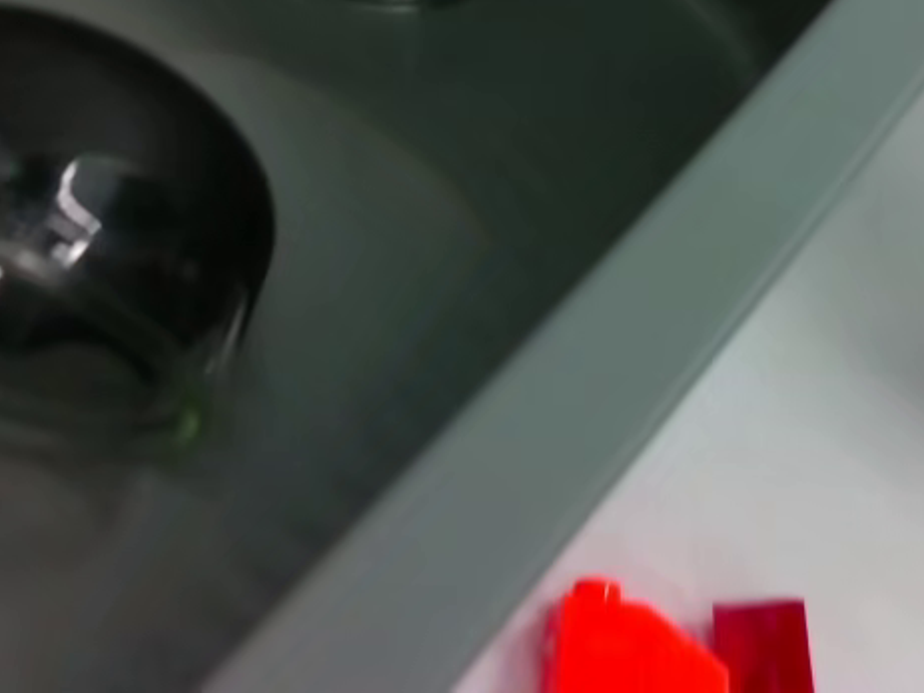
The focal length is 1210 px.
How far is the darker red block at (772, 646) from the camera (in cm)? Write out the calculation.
Physical size ≈ 1.8 cm
Endpoints: (709, 646), (809, 646)
Size in pixels = 809 - 709 = 100 px
Distance from the camera = focal length · physical size / size in pixels = 1210 · 1.8 / 100 = 21.8 cm
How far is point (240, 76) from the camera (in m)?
0.270
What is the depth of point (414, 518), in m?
0.075
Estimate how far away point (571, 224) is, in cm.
26.8
